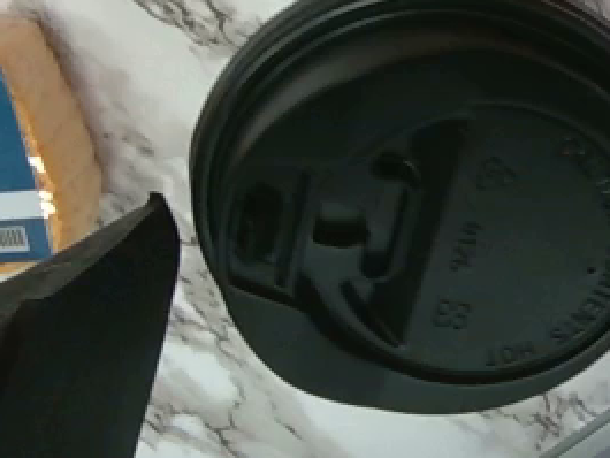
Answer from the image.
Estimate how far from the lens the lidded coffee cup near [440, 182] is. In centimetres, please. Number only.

14.6

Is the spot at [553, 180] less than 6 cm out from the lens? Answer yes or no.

no

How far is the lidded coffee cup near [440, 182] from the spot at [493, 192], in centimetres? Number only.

0.9

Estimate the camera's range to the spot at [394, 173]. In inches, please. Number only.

5.7

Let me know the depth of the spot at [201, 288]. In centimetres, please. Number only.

32.4

